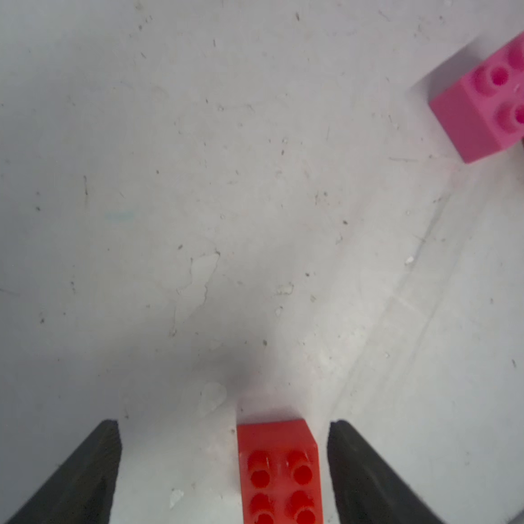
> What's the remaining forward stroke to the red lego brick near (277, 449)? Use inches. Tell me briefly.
Estimated 0.6 in.
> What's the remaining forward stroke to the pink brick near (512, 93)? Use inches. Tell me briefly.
Estimated 2.8 in.
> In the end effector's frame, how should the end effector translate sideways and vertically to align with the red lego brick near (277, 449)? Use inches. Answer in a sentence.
Move 0.8 in right and 1.1 in down.
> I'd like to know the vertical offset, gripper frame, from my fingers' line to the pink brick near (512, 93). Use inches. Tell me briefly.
About 3.6 in up.
